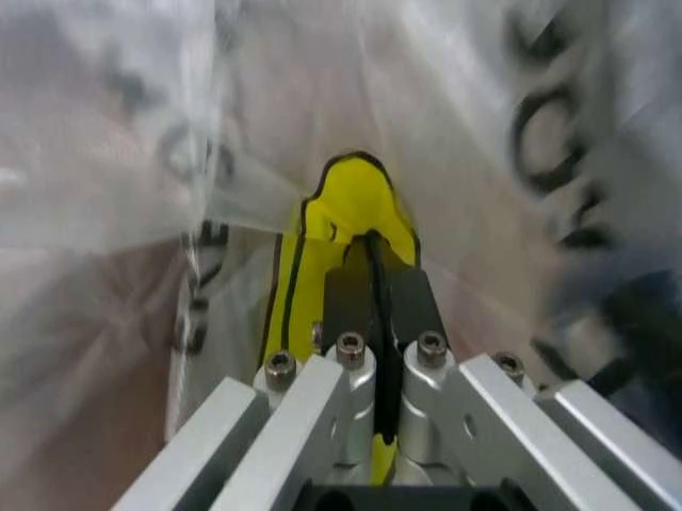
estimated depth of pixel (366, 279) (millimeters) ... 116
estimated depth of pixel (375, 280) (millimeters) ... 117
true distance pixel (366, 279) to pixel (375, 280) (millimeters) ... 3
